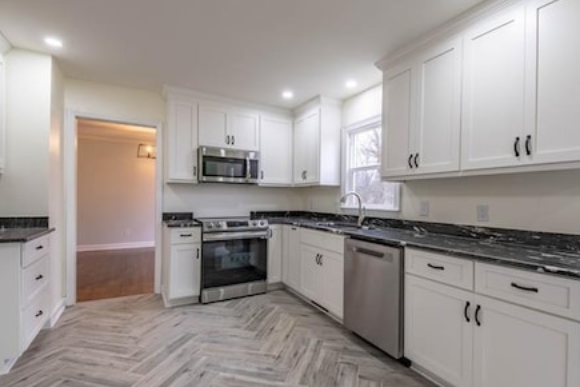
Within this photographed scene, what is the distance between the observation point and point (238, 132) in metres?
4.17

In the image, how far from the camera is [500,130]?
188cm

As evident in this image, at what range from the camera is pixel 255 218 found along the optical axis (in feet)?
14.7

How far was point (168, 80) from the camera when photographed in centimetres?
360

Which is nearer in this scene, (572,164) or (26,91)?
(572,164)

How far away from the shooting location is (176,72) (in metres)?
3.37

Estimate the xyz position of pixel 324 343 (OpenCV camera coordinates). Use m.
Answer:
(0.32, 1.31, 2.56)

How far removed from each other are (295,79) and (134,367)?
306 cm

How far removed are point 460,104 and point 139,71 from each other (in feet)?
10.3

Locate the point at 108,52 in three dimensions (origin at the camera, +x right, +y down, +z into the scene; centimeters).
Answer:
(-165, -128, 297)

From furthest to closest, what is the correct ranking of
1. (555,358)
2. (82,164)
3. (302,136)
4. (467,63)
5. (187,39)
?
(82,164)
(302,136)
(187,39)
(467,63)
(555,358)

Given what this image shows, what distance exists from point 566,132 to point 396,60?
59.6 inches

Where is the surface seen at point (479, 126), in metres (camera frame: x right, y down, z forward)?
(1.30, -0.45, 1.99)

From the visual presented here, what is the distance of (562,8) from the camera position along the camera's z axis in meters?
1.61

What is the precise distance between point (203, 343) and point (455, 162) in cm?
250

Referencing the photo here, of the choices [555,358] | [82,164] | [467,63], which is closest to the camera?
[555,358]

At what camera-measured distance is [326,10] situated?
7.17ft

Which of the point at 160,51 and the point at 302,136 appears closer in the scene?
the point at 160,51

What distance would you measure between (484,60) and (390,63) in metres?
0.91

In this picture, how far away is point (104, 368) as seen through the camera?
88.1 inches

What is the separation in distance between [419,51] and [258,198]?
289cm

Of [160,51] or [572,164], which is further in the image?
[160,51]

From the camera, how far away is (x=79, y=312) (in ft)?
10.9
